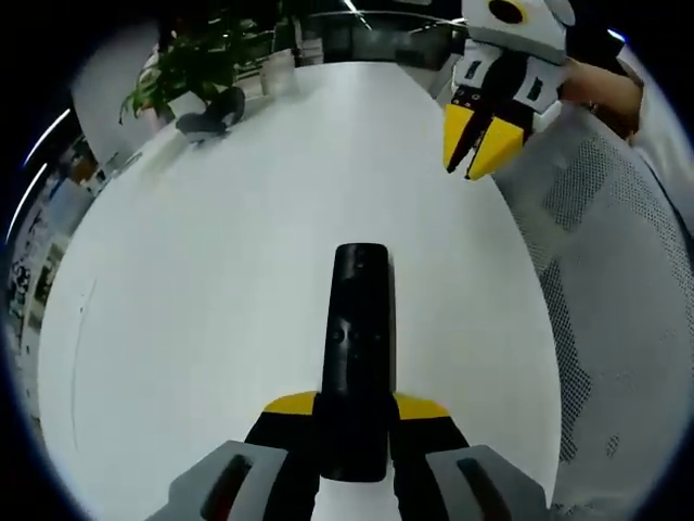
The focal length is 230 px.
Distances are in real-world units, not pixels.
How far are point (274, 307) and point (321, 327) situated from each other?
0.125 ft

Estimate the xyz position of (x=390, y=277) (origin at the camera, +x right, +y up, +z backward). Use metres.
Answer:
(0.024, 0.001, -0.167)

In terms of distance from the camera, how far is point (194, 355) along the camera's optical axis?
0.449 feet

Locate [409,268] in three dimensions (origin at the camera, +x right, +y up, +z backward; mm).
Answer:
(38, 8, -171)

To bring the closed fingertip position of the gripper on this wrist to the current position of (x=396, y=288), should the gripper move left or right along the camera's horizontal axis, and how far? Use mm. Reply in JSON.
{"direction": "right", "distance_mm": 29}

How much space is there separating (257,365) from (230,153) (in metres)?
0.328

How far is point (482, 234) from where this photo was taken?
0.187 meters

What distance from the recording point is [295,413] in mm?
83

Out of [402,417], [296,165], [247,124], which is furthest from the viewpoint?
[247,124]

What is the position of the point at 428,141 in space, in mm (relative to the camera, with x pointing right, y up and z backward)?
(100, 197, -275)

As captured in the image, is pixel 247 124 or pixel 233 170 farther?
pixel 247 124

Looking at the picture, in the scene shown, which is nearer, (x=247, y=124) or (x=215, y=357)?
(x=215, y=357)

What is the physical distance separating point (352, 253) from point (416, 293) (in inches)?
2.14

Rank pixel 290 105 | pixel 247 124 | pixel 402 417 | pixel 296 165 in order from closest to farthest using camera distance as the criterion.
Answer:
pixel 402 417 → pixel 296 165 → pixel 247 124 → pixel 290 105

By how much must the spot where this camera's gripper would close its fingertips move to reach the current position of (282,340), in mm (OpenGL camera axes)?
(-49, 9, -21)

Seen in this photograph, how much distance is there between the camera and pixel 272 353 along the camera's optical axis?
141mm

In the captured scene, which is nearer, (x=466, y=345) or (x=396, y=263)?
(x=466, y=345)

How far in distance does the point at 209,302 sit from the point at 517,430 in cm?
25.5

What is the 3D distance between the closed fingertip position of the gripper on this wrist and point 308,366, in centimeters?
3.2

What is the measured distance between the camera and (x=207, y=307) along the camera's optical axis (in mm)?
157

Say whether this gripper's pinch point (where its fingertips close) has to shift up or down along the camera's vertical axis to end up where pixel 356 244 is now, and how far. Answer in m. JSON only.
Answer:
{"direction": "up", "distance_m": 0.073}

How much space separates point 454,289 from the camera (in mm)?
161

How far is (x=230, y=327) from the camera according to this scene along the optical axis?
0.490 ft

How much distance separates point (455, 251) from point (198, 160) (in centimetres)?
42.5

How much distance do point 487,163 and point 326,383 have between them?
0.160m

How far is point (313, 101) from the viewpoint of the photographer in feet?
1.290

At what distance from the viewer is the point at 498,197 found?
0.215m
